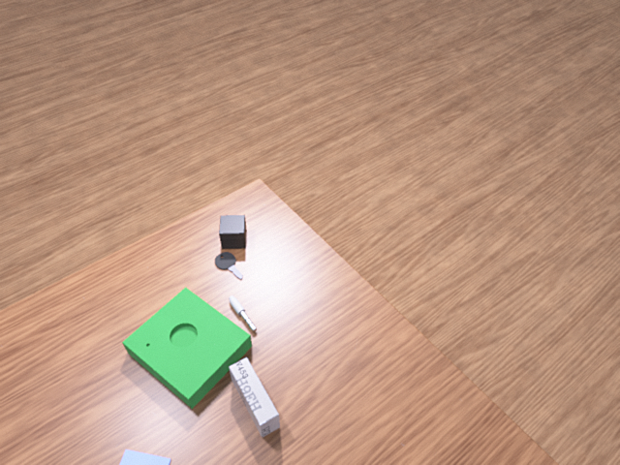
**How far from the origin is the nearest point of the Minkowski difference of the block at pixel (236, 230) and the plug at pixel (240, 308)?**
Roughly 8 centimetres.

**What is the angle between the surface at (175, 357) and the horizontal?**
Roughly 0 degrees.

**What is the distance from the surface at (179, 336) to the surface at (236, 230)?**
Roughly 16 centimetres.

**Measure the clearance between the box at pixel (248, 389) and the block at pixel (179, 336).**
Roughly 1 centimetre.

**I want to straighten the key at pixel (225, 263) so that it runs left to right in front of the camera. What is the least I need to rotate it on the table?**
Roughly 50 degrees.

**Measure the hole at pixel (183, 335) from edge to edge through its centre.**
Roughly 3 centimetres.

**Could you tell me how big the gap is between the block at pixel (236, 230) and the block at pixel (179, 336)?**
Roughly 8 centimetres.

